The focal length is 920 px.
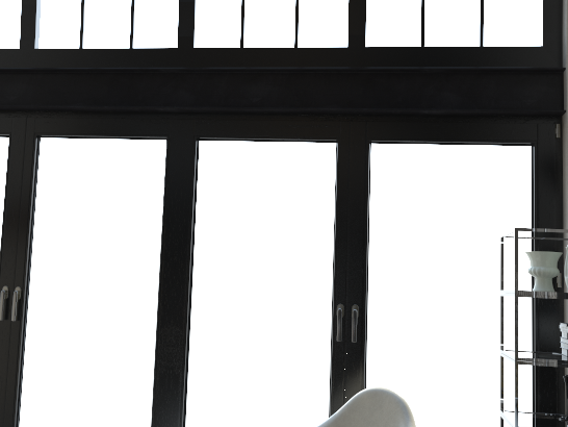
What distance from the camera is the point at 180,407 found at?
5.29m

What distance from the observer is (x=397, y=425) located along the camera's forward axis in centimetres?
443

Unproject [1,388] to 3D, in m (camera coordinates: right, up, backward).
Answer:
(-1.68, -1.04, -5.42)

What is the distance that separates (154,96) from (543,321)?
250 cm

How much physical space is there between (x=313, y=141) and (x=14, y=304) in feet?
6.63

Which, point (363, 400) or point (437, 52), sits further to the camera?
point (437, 52)

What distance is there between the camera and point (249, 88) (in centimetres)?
536

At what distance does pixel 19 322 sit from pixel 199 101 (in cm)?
170

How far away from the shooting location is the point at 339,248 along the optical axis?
526 cm

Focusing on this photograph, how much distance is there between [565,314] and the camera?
508cm

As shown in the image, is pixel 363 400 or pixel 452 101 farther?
pixel 452 101

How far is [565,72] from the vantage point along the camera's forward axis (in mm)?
5112

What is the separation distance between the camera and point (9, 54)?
5.57m

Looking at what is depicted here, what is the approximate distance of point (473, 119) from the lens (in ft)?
17.2

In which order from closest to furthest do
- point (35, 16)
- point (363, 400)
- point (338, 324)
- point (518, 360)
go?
point (518, 360) < point (363, 400) < point (338, 324) < point (35, 16)

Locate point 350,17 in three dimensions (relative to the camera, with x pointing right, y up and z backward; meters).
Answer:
(0.38, 1.14, -5.34)

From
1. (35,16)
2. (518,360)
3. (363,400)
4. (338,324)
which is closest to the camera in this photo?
(518,360)

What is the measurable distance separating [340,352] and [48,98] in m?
2.29

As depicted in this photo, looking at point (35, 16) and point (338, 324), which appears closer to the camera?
point (338, 324)

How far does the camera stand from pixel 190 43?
5443 millimetres

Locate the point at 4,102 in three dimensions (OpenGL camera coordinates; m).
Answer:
(-1.72, 0.68, -5.52)

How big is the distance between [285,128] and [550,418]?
206 cm

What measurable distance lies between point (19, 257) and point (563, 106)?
3.24 m
